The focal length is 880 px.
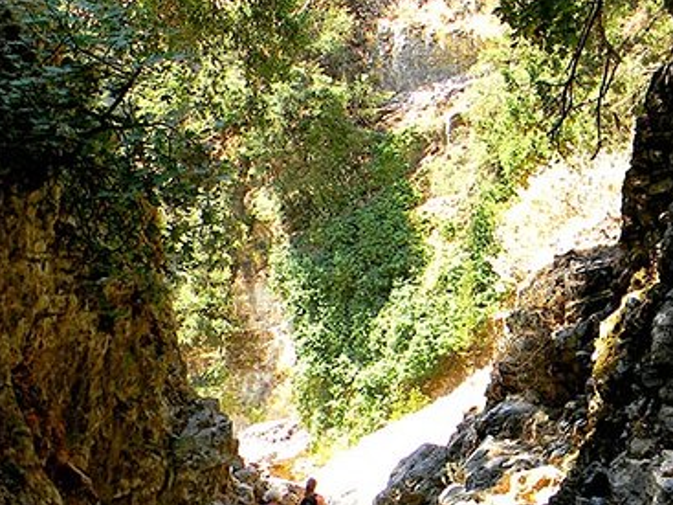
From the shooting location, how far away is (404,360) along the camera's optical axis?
70.4 ft

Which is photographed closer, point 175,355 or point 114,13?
point 114,13

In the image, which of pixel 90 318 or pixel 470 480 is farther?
pixel 470 480

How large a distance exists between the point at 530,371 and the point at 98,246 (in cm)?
716

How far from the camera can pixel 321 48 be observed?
26.7 metres

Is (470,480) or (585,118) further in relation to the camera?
(585,118)

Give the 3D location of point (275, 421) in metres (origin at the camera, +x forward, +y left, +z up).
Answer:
(26.88, 1.87, -5.20)

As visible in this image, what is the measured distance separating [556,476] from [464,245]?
11650mm

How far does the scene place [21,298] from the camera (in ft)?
26.1

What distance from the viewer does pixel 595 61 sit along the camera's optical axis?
17711mm

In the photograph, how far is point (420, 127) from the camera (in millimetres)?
26918

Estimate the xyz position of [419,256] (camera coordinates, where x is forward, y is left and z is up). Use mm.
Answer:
(23281, -2186, -103)

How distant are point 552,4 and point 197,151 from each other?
16.0 feet

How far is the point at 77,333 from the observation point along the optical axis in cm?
892

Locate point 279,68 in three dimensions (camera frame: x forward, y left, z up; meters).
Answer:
(13.08, 0.85, 2.72)

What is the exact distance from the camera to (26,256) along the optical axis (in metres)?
7.97

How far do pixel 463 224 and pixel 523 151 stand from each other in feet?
7.66

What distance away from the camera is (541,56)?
19941mm

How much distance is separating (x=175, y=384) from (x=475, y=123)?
1371 cm

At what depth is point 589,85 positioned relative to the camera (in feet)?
61.2

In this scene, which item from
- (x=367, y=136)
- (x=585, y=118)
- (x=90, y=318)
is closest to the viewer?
(x=90, y=318)

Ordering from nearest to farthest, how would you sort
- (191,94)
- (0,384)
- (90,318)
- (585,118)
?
(0,384), (90,318), (191,94), (585,118)

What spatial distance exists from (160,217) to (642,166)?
5991 mm
